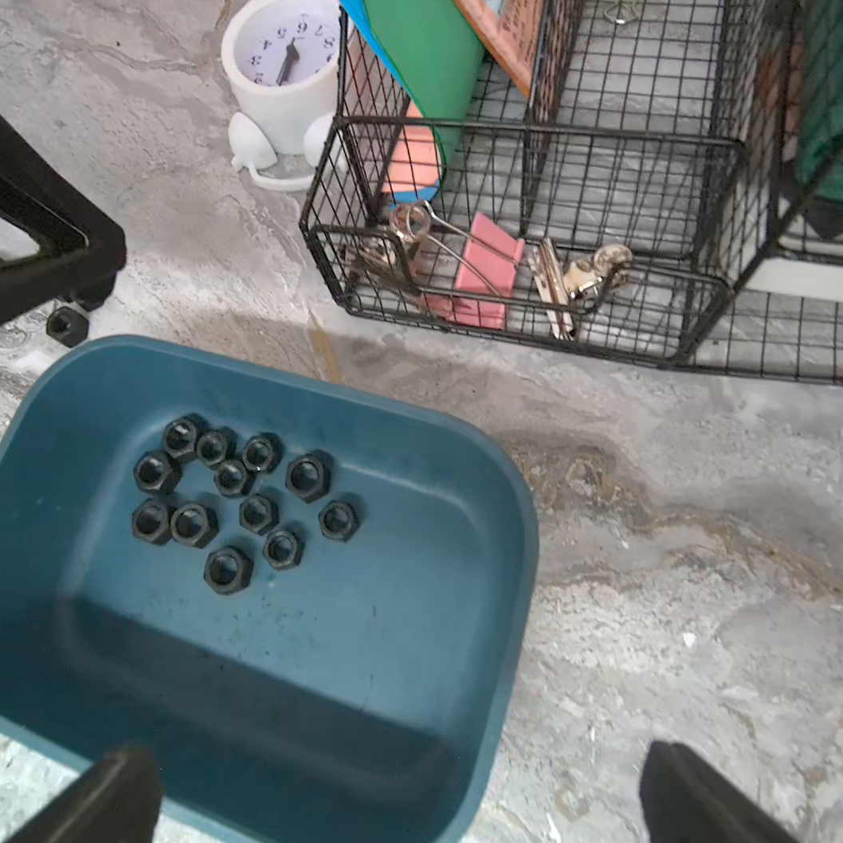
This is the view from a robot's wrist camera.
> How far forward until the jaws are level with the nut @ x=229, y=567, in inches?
6 inches
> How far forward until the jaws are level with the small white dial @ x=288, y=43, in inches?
14 inches
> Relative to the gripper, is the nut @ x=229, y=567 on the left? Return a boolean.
True
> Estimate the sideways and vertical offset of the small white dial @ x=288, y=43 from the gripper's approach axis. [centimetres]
8 centimetres left / 16 centimetres up
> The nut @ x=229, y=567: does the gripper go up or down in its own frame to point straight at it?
Down
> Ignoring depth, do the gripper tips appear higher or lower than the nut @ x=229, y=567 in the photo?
Lower
